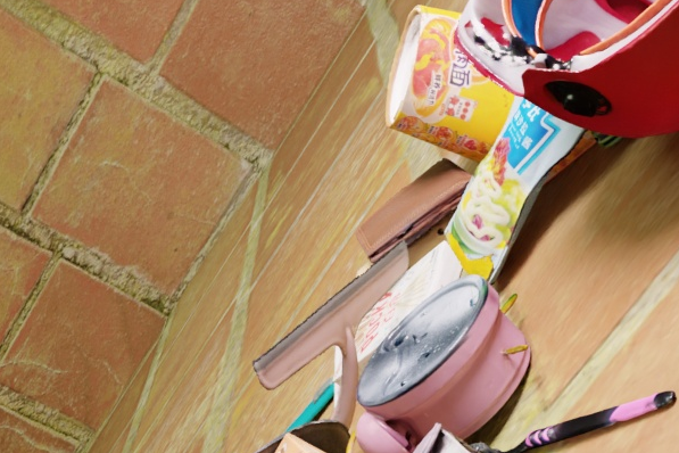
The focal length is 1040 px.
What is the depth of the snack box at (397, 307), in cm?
94.2
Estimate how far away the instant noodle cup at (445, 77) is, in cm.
93.9
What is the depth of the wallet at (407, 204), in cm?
96.9
